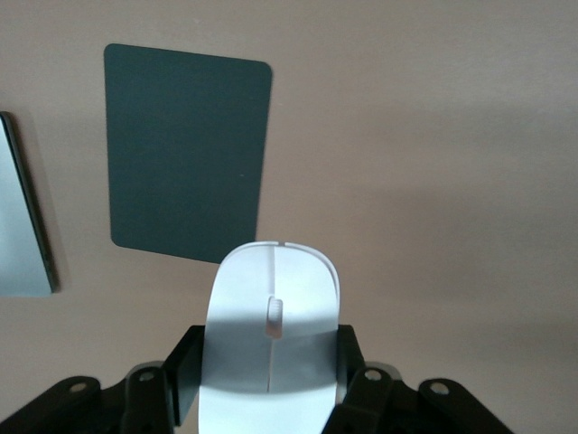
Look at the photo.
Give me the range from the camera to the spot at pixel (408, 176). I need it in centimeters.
33.4
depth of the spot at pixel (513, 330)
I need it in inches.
14.7
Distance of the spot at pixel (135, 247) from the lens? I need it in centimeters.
38.9
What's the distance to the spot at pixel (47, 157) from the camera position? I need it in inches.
14.4
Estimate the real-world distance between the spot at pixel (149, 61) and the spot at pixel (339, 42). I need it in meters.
0.176
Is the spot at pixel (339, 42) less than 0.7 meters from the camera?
Yes.
